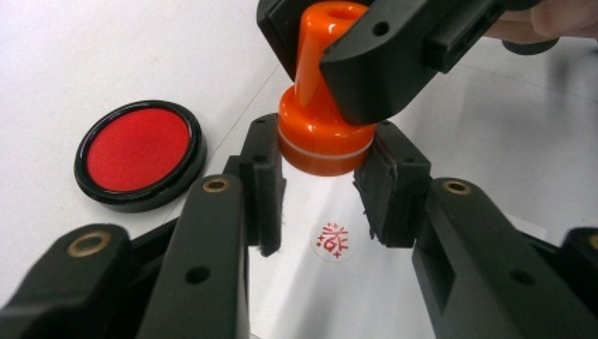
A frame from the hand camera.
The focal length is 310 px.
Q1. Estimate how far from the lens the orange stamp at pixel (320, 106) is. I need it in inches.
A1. 3.2 inches

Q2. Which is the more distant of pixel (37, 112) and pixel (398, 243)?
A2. pixel (37, 112)

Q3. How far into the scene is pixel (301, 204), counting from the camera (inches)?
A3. 6.3 inches

